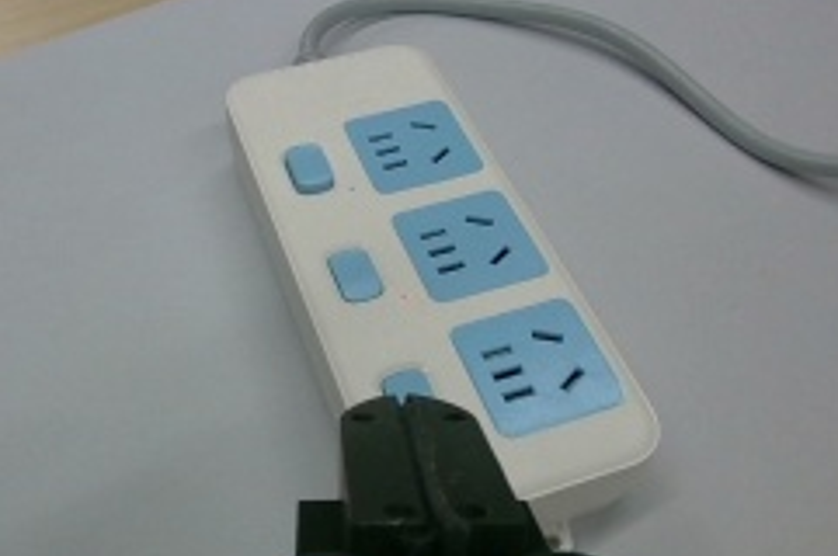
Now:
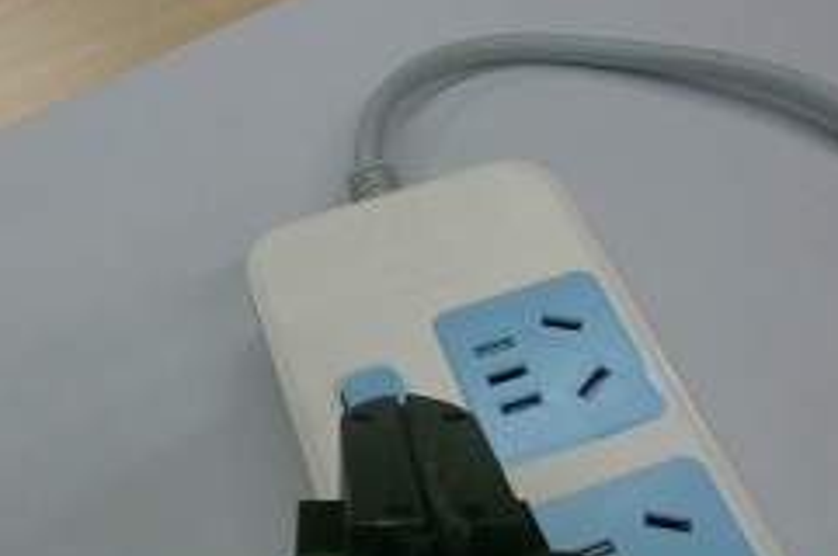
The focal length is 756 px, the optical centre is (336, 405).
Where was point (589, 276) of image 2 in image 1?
[443, 103]
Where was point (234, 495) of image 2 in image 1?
[214, 250]
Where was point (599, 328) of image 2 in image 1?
[446, 128]
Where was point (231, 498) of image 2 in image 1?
[211, 252]
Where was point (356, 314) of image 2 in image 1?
[296, 120]
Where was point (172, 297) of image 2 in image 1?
[170, 142]
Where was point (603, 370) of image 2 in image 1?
[447, 148]
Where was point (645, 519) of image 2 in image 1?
[466, 217]
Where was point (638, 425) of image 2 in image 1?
[465, 174]
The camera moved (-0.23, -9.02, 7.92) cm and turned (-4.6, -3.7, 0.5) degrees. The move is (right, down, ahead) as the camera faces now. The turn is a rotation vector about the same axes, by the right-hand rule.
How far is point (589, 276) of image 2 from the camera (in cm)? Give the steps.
Same point in image 1: (443, 103)
Lens distortion: small
Corrected for the turn = (443, 103) rotated by (4.6, 3.7, -0.5) degrees = (495, 25)
Shift in y = 25 − 276 = -251 px
Pixels from centre = 25 − 405 = -380 px
Depth = (focal length × move down − pixels from centre × move ahead) ÷ shift = (756 × (-9.02) − (-380) × 7.92) ÷ (-251) = (-6819.12 − (-3009.6)) ÷ (-251) = -3809.52 ÷ (-251) = 15.2 cm
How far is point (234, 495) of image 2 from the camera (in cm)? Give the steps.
Same point in image 1: (214, 250)
Lens distortion: small
Corrected for the turn = (214, 250) rotated by (4.6, 3.7, -0.5) degrees = (260, 188)
Shift in y = 188 − 495 = -307 px
Pixels from centre = 188 − 405 = -217 px
Depth = (focal length × move down − pixels from centre × move ahead) ÷ shift = (756 × (-9.02) − (-217) × 7.92) ÷ (-307) = (-6819.12 − (-1718.64)) ÷ (-307) = -5100.48 ÷ (-307) = 16.6 cm
